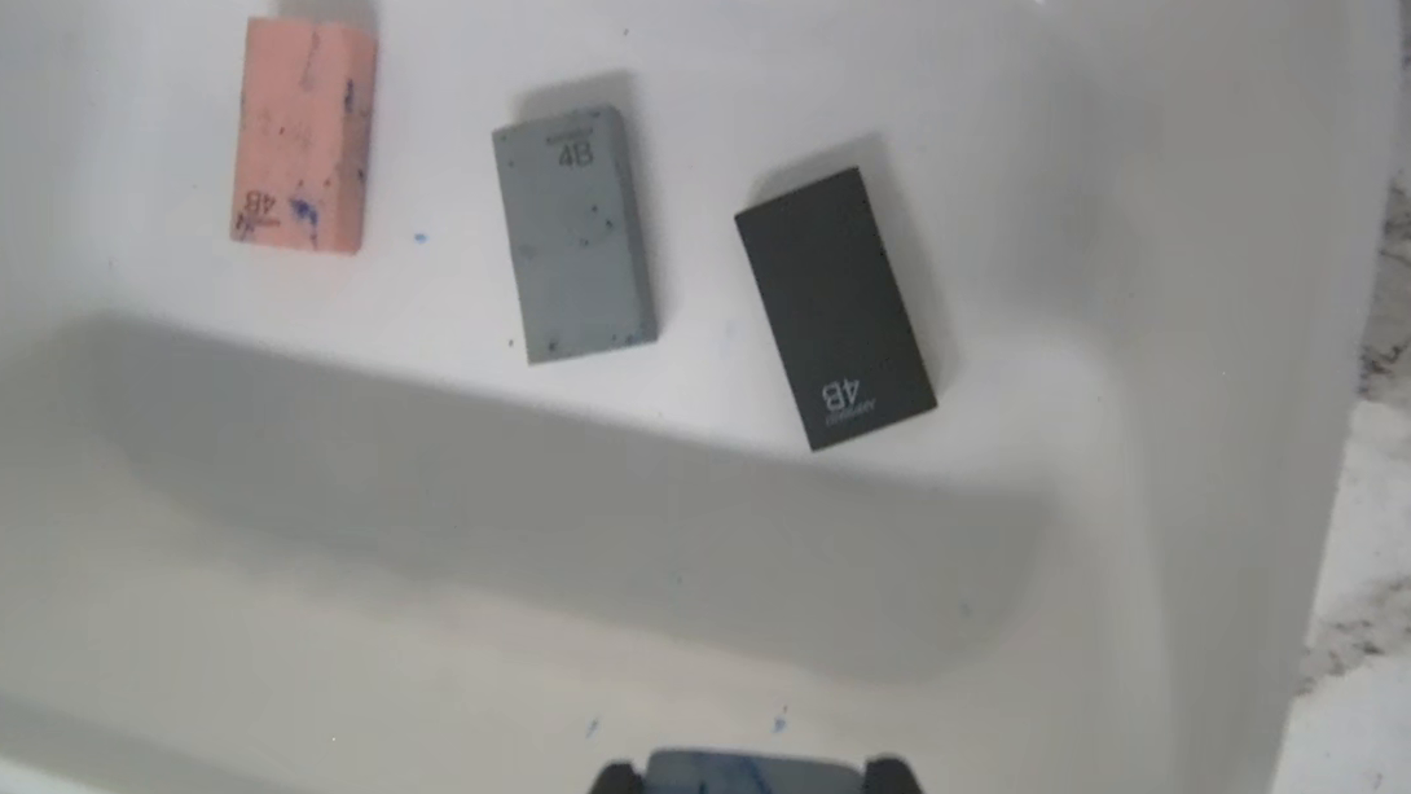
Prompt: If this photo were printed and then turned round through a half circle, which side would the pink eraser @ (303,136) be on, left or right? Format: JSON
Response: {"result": "right"}

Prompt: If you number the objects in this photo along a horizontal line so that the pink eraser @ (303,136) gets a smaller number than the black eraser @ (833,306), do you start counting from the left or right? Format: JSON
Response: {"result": "left"}

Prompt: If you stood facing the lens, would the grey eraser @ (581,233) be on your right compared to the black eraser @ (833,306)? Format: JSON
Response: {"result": "yes"}

